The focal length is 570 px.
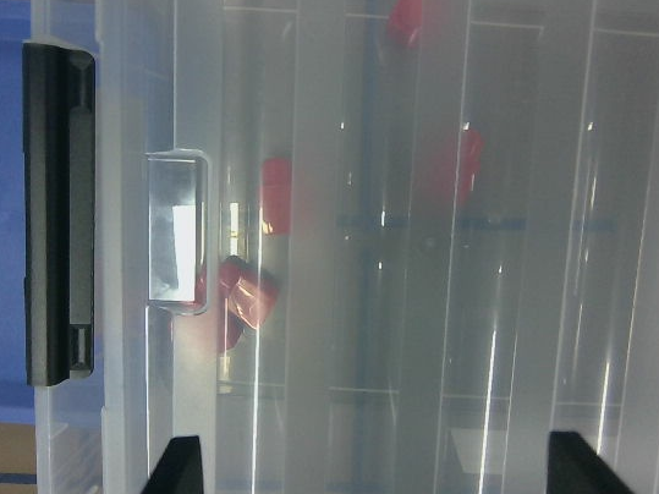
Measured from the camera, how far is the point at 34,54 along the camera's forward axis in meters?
0.279

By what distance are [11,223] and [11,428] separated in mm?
178

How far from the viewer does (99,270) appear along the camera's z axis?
0.317 meters

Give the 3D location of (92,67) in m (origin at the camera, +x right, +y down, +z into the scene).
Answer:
(-0.126, -0.095, 0.299)

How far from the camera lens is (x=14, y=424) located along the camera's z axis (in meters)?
0.487

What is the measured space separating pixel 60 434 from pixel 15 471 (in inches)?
9.29

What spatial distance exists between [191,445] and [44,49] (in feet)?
0.753

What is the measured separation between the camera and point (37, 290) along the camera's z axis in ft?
0.967

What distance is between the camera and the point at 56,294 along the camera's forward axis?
0.976 feet

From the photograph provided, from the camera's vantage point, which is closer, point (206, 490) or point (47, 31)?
point (47, 31)

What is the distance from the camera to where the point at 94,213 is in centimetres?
30.5

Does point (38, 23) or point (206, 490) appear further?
point (206, 490)

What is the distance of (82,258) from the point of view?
0.993 feet

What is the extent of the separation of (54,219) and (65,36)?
3.77 inches

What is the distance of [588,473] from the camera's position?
124mm

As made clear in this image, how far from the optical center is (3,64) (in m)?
0.446

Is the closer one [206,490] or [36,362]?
[36,362]

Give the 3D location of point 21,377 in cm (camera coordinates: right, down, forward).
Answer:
(-26.4, 11.1, 48.4)

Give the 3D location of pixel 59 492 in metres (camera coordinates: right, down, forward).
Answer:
(-0.153, 0.139, 0.321)

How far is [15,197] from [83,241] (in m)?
0.207

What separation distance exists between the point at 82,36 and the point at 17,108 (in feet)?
0.605
